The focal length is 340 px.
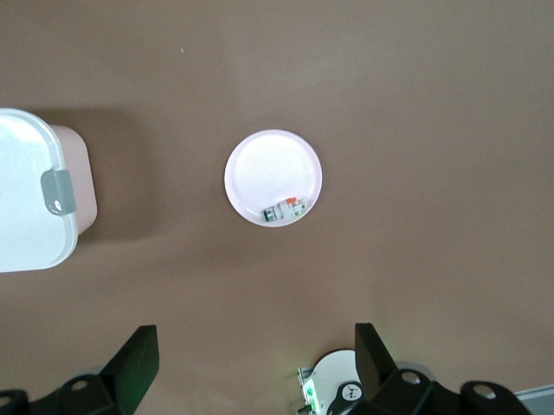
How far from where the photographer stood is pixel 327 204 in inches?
26.26

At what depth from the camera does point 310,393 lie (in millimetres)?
731

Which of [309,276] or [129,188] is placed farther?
[309,276]

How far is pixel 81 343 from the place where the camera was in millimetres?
714

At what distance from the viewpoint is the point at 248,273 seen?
694 millimetres

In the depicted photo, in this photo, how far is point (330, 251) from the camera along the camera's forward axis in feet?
2.267

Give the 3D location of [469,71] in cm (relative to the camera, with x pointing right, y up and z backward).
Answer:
(35.5, 25.7, -61.9)

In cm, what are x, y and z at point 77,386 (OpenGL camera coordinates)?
(-6.2, -5.5, -10.2)

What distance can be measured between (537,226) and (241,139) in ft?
2.108

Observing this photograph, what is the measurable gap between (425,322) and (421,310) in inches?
1.23

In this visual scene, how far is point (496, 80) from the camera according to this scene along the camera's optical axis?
2.053 feet

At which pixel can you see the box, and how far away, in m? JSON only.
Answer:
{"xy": [34, 199], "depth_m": 0.483}

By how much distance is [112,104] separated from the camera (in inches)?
23.69

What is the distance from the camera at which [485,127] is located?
646mm

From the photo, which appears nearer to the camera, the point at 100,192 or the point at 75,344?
the point at 100,192

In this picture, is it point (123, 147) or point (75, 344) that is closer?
point (123, 147)

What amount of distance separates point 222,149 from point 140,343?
529 mm

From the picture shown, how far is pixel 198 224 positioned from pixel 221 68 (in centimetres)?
29.5
